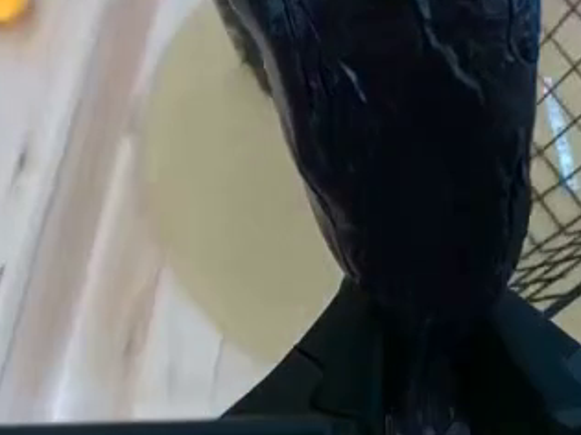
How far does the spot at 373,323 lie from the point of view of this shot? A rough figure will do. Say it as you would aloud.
Eight centimetres.

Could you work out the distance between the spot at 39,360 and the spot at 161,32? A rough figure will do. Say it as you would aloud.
Twenty-four centimetres.

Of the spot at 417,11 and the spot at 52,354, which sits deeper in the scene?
The spot at 52,354.

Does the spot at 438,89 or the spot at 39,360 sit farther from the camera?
The spot at 39,360.

